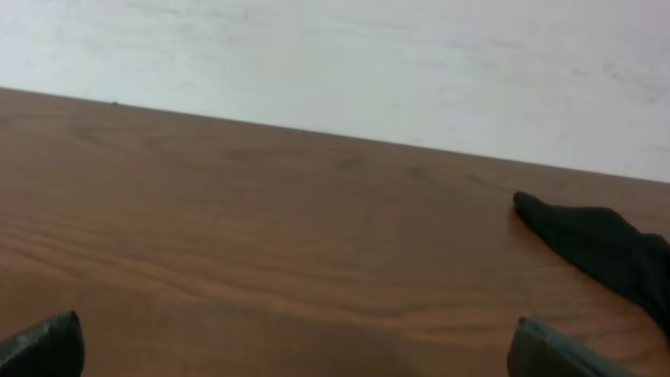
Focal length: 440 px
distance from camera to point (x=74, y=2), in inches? around 21.5 in
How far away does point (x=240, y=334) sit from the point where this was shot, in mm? around 299 mm
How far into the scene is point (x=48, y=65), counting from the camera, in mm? around 586 mm
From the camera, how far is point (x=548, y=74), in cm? around 57.3 cm
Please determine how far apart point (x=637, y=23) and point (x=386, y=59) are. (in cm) around 29.2 cm
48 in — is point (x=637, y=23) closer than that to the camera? yes
